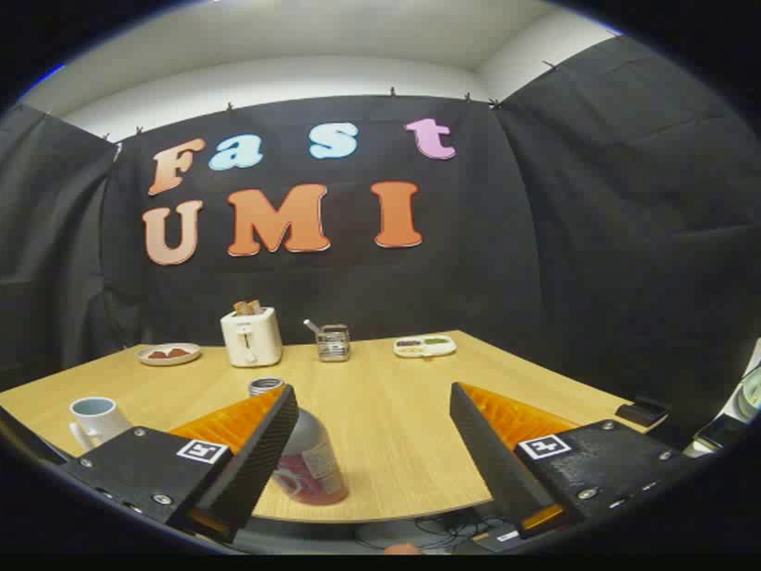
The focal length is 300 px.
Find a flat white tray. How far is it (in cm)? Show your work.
Location: (424, 346)
Opposite edges: (393, 346), (457, 346)
Size in the image = 457 - 393 = 64 px
Actual size ≈ 17.1 cm
Depth = focal length · actual size / size in the image = 300 · 17.1 / 64 = 80.2 cm
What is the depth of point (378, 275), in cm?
98.5
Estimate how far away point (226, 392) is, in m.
0.545
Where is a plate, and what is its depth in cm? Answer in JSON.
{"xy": [169, 353], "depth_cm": 76.2}
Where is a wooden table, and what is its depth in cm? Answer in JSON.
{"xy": [401, 430], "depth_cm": 37.8}
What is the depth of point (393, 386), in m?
0.556
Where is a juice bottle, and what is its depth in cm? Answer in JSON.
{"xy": [309, 458], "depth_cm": 18.4}
